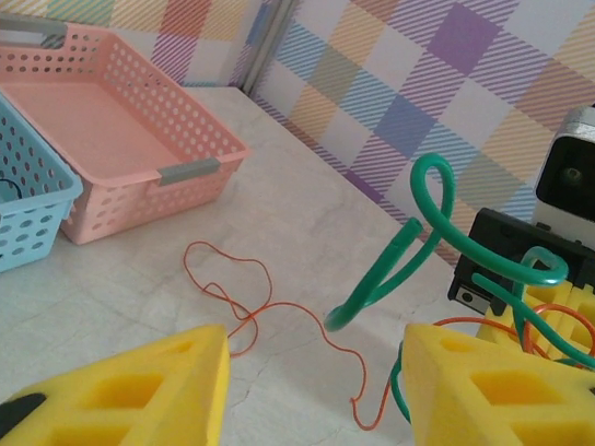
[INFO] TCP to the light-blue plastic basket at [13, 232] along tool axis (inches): 7.6
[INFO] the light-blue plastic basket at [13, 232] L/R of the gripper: left
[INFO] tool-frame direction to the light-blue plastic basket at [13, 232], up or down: down
